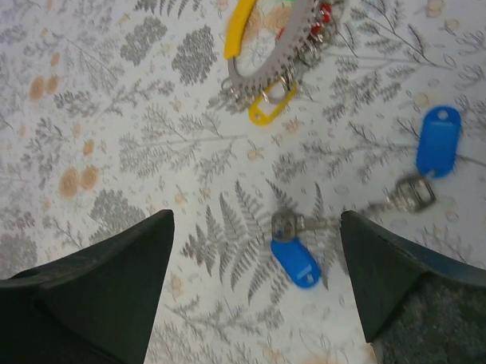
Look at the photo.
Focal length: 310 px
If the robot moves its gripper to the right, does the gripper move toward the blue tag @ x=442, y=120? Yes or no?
Yes.

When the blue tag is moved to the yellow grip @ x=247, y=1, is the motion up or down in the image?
up

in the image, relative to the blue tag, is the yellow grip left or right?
left

